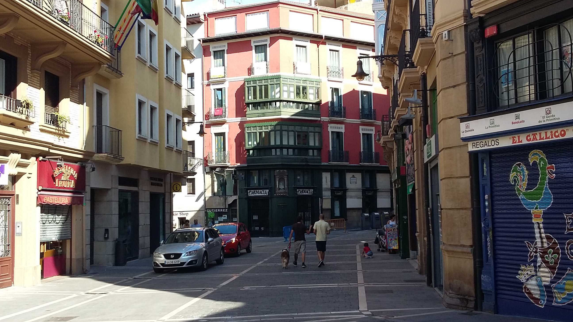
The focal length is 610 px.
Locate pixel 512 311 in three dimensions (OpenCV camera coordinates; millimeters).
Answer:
(4125, 2740, 11045)

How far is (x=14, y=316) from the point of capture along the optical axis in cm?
1294

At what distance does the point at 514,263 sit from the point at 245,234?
20803 mm

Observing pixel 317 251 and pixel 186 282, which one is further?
pixel 317 251

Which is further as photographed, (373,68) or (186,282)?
(373,68)

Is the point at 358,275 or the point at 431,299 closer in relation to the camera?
the point at 431,299

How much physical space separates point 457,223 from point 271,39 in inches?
1649

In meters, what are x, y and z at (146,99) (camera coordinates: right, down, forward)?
(-6.33, -2.79, 27.46)

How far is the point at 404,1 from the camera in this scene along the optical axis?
21302mm

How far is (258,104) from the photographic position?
170ft

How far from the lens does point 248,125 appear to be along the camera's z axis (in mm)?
51741

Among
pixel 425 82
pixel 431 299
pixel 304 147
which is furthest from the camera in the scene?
pixel 304 147

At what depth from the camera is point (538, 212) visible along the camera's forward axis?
10554 mm

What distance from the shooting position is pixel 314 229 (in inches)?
878

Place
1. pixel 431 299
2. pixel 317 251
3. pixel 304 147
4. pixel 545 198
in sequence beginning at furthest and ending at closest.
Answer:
1. pixel 304 147
2. pixel 317 251
3. pixel 431 299
4. pixel 545 198

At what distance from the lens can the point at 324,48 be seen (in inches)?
2121

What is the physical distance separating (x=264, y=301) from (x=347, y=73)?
42583 millimetres

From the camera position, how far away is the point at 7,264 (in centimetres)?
1776

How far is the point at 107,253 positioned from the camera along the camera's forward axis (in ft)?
79.7

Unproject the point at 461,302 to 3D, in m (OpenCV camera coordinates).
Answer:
(3.48, 2.81, 12.02)

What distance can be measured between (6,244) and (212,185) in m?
34.9

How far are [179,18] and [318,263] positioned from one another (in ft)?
56.9

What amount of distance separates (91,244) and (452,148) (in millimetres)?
16892
